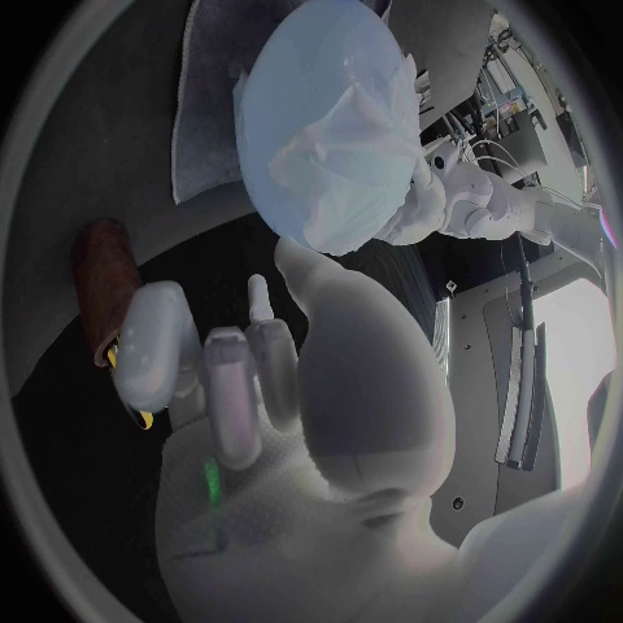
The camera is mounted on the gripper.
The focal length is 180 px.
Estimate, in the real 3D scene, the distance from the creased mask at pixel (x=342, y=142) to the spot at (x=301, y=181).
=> Roughly 0.034 meters in a straight line.
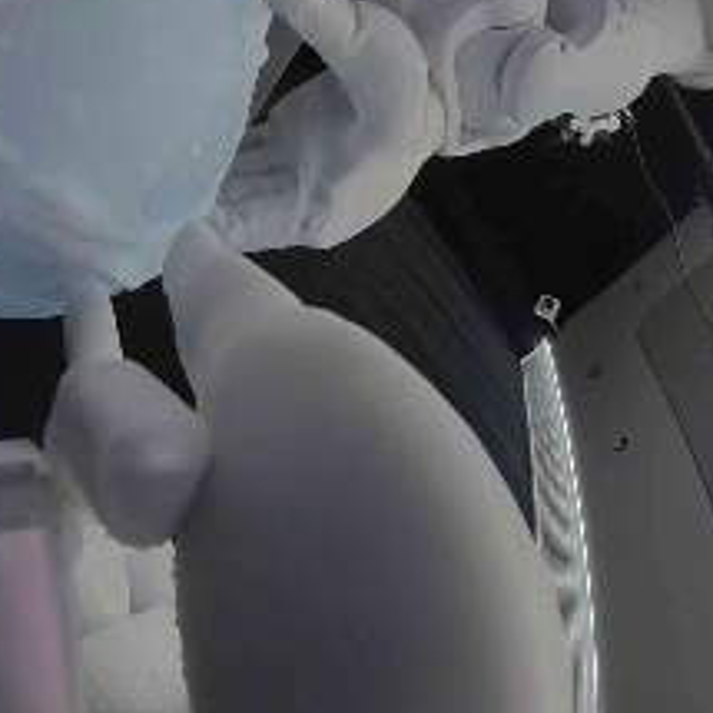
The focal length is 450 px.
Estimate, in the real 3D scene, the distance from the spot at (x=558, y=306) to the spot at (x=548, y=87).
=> Roughly 2.881 meters in a straight line.
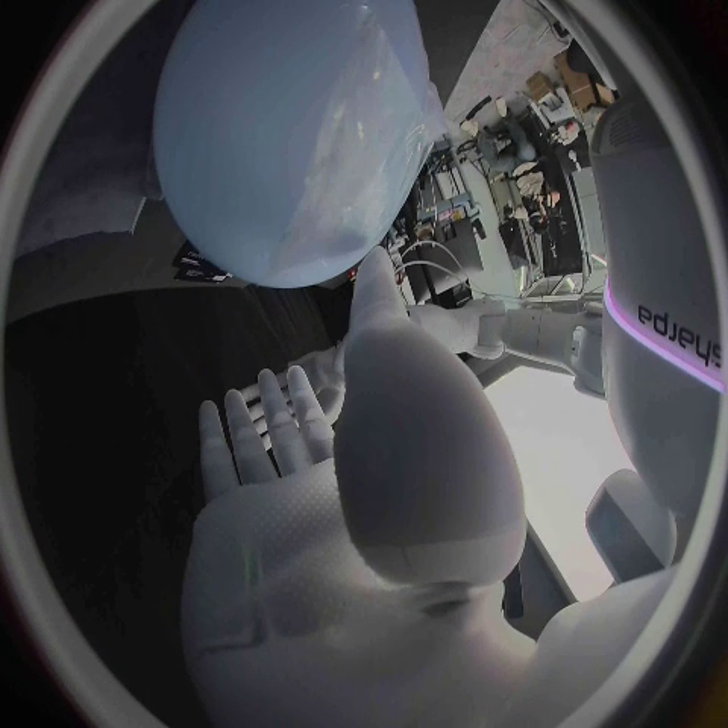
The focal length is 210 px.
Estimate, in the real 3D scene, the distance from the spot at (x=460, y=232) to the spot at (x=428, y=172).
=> Roughly 0.425 meters in a straight line.
